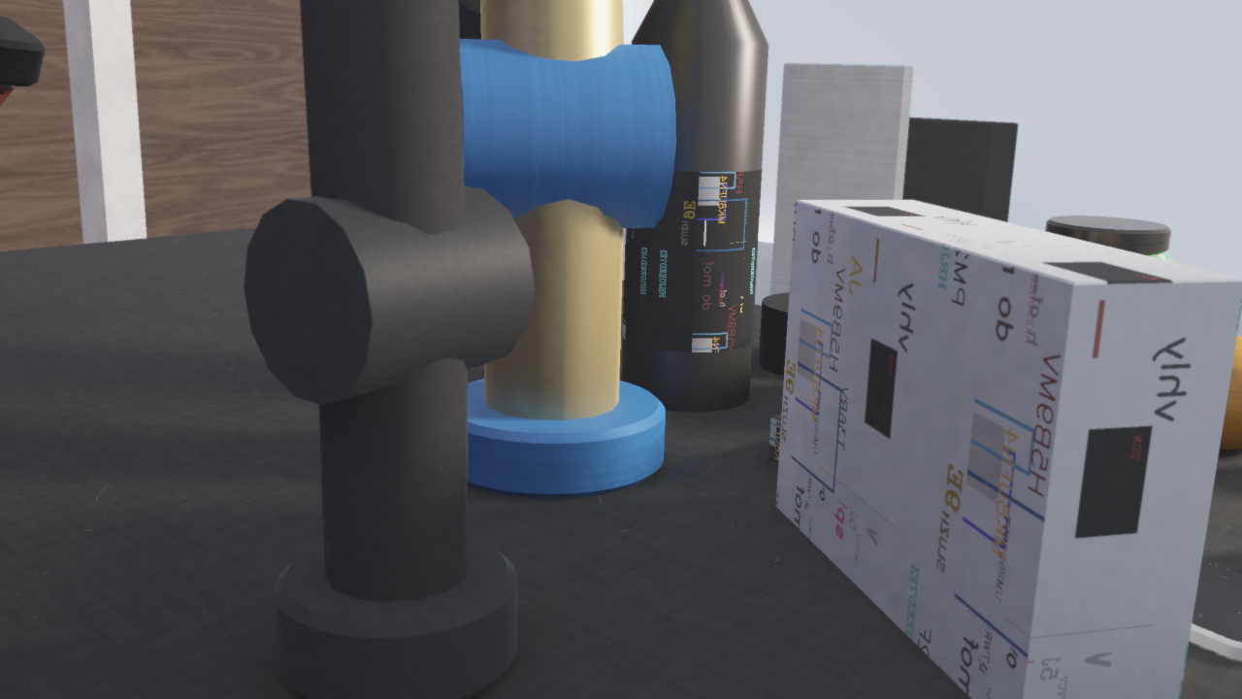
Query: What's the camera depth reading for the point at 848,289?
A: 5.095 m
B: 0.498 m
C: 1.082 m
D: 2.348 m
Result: B
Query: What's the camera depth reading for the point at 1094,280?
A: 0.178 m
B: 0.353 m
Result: B
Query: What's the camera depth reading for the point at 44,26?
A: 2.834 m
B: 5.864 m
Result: A
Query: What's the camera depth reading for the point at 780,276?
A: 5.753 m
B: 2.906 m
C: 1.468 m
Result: B
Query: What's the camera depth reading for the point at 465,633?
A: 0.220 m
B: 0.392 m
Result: B
